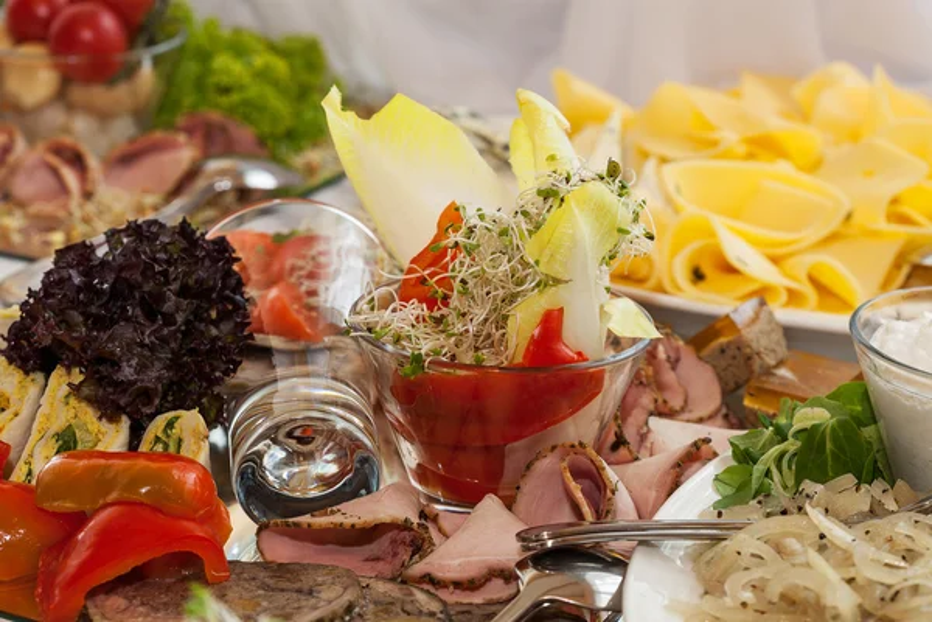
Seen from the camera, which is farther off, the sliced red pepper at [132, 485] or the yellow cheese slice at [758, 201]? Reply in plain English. The farther one is the yellow cheese slice.
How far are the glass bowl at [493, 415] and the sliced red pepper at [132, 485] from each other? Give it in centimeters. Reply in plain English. Straight line: 12.3 centimetres.
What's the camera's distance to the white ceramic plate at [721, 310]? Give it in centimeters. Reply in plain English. That's 70.0 centimetres.
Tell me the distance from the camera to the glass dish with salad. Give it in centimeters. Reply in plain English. It's about 56.3 centimetres away.
